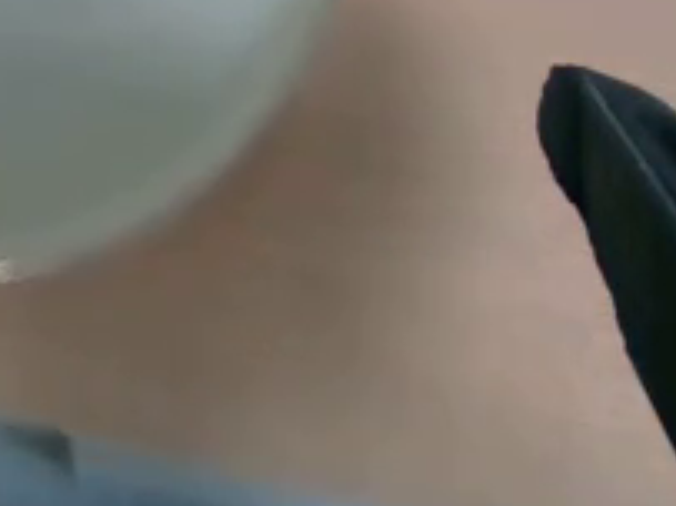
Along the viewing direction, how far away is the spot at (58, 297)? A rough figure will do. 23 cm
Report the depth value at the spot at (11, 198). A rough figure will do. 24 cm
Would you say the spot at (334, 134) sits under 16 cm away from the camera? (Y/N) N
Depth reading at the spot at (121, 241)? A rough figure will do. 23 cm
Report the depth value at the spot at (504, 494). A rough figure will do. 22 cm
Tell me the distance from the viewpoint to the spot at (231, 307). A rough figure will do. 23 cm
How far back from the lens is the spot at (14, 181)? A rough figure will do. 24 cm
